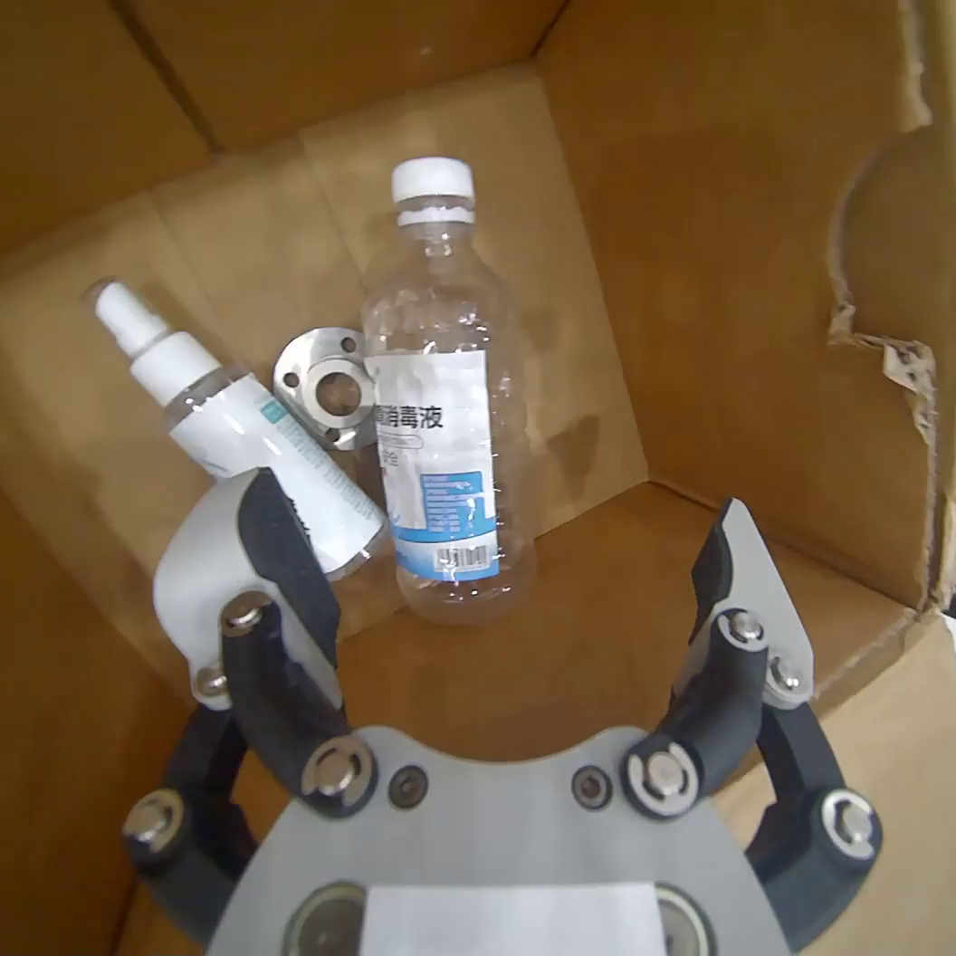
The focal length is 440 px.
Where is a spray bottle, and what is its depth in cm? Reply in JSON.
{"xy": [241, 424], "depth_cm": 16.9}
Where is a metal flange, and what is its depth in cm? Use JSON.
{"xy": [328, 386], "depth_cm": 20.0}
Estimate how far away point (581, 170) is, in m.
0.202
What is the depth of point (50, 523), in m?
0.183
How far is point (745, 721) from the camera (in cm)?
6.9
